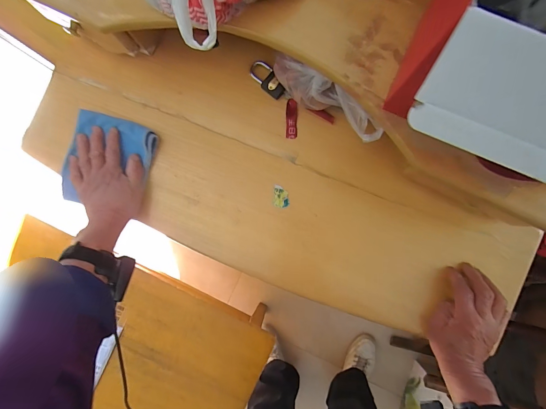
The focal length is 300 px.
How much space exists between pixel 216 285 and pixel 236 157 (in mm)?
815

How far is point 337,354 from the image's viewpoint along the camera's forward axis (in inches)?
46.37

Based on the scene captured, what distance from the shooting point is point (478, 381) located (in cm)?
41.4

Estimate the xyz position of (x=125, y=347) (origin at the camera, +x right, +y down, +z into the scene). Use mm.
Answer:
(-414, 403, 839)

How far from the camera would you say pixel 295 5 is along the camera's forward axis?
0.39 m

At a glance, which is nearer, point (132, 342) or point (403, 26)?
point (403, 26)

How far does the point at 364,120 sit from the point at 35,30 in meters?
0.93

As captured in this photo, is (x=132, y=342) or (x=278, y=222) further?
(x=132, y=342)

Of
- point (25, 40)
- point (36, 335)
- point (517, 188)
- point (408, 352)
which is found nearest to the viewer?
point (36, 335)

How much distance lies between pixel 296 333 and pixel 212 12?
114.2 centimetres

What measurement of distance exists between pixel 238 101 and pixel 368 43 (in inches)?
8.99

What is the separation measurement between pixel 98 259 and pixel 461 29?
462 mm

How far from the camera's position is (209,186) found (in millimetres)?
509

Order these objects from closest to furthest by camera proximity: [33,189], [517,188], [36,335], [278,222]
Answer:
[36,335] → [517,188] → [278,222] → [33,189]

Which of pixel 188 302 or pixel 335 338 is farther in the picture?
pixel 335 338

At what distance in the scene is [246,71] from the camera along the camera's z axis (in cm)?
51.0

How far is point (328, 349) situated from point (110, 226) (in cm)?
102.3

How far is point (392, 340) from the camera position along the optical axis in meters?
1.17

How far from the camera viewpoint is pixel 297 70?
1.432 feet

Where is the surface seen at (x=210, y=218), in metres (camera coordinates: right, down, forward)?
(-0.106, 0.024, 0.507)

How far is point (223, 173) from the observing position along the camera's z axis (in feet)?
1.67

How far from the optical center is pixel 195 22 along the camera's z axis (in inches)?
15.03

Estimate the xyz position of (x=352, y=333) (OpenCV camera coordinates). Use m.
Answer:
(0.314, 0.512, 1.187)
